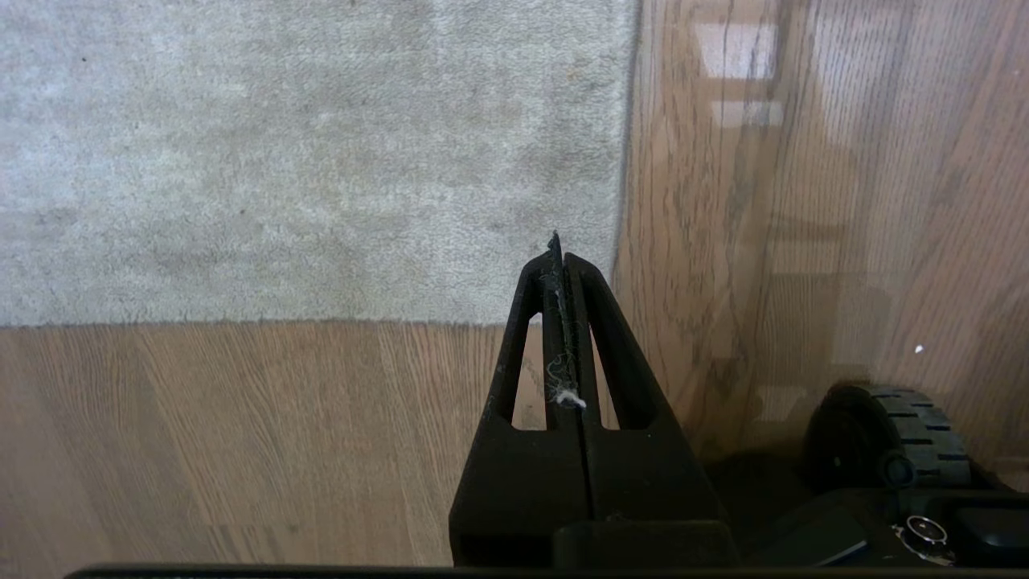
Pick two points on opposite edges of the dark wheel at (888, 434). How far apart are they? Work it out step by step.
Actual size: about 13.2 cm
Edge pixels: (805, 438), (955, 432)
Size in pixels = sqrt((955 - 805)^2 + (438 - 432)^2) = 150 px
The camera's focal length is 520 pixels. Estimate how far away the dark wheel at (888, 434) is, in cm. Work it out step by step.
Depth = focal length * actual size / size in pixels = 520 * 13.2 / 150 = 45.8 cm
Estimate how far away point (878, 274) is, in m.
0.484
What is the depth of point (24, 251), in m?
0.499
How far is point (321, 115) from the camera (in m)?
0.427
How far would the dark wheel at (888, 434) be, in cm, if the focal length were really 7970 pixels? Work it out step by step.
Depth = focal length * actual size / size in pixels = 7970 * 13.2 / 150 = 701.4 cm
